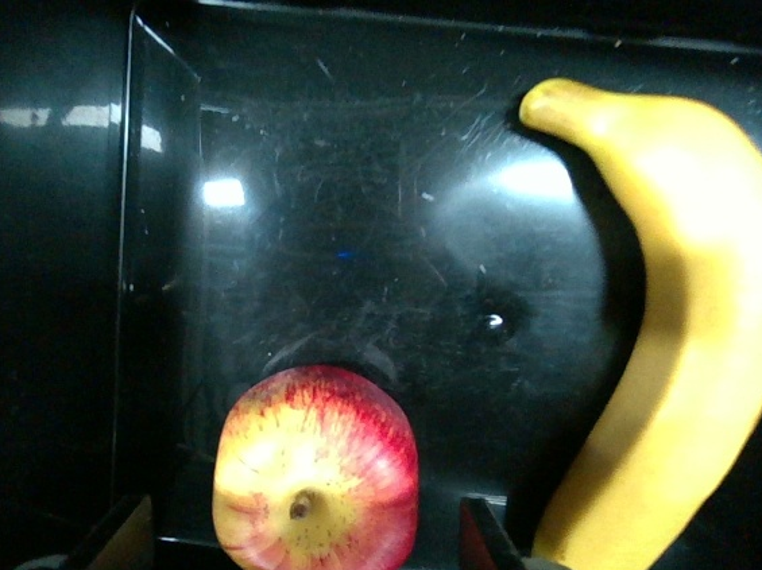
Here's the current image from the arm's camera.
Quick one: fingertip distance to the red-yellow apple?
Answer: 0.023 m.
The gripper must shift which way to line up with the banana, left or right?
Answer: Right.
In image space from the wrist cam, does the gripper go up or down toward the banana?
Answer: Up.
